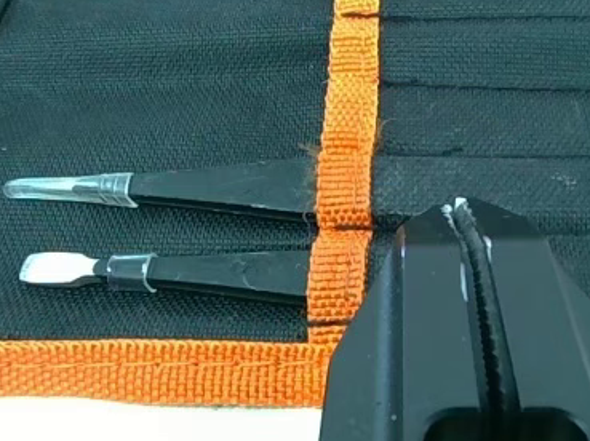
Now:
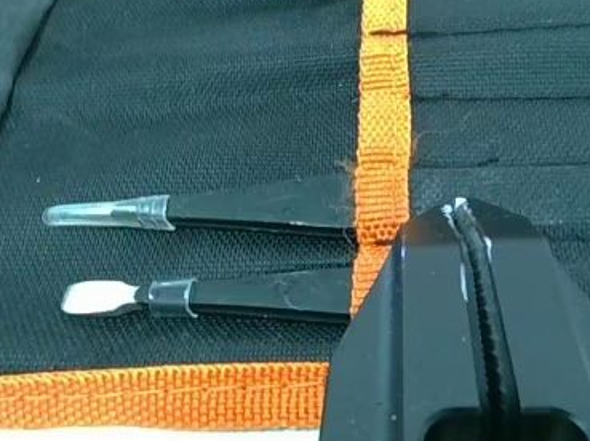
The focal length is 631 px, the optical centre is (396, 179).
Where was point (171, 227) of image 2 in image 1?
[134, 204]
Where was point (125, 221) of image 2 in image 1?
[87, 196]
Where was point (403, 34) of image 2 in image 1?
[375, 17]
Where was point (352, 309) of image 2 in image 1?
[308, 291]
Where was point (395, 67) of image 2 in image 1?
[365, 51]
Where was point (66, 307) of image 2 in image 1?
[25, 277]
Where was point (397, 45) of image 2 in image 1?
[368, 28]
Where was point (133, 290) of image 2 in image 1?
[92, 262]
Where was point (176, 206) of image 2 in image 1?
[139, 184]
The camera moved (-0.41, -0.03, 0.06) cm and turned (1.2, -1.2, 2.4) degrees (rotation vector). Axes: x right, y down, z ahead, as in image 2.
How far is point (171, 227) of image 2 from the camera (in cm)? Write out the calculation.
Same point in image 1: (134, 204)
Lens distortion: small
Without the rotation = (134, 204) rotated by (-1.2, 1.2, -2.4) degrees = (151, 228)
Parallax in x = 151 - 171 = -20 px
Pixels from centre = 151 - 396 = -245 px
Depth = (focal length * move right - pixels from centre * move ahead) / parallax = (631 * (-0.41) - (-245) * 0.06) / (-20) = (-258.71 - (-14.7)) / (-20) = -244.01 / (-20) = 12.2 cm
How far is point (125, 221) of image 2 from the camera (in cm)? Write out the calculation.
Same point in image 1: (87, 196)
Lens distortion: small
Without the rotation = (87, 196) rotated by (-1.2, 1.2, -2.4) degrees = (104, 222)
Parallax in x = 104 - 125 = -21 px
Pixels from centre = 104 - 396 = -292 px
Depth = (focal length * move right - pixels from centre * move ahead) / parallax = (631 * (-0.41) - (-292) * 0.06) / (-21) = (-258.71 - (-17.52)) / (-21) = -241.19 / (-21) = 11.5 cm
